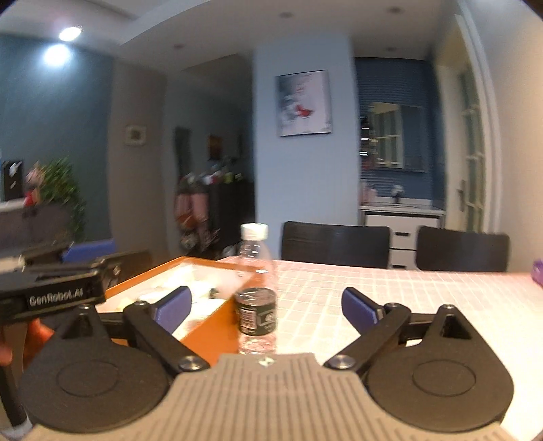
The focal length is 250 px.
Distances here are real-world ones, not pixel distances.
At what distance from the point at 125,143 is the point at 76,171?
2.007 feet

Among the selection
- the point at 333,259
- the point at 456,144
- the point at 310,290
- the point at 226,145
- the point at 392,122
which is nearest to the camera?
the point at 310,290

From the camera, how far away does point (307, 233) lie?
3.072ft

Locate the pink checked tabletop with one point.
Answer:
(390, 299)

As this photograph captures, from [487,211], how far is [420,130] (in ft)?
4.992

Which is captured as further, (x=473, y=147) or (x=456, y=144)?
(x=456, y=144)

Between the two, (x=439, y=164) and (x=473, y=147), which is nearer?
(x=473, y=147)

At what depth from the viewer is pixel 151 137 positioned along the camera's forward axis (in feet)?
7.949

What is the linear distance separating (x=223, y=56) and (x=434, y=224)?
2622 millimetres

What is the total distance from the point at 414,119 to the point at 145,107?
284.2cm

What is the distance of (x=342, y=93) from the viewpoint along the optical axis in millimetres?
1852

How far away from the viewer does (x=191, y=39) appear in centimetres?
175.5

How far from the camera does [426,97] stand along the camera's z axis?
81.62 inches

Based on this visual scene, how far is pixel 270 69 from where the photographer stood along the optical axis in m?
2.005

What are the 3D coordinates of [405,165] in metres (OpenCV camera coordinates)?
(1.429, -0.662, 2.334)

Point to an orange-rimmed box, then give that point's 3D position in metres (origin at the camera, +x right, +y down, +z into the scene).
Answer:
(221,326), at (-0.064, 0.129, 0.320)

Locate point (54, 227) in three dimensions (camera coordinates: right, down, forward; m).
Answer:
(-1.426, -0.009, 1.256)

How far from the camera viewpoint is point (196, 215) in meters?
3.085

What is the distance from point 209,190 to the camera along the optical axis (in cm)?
323.0
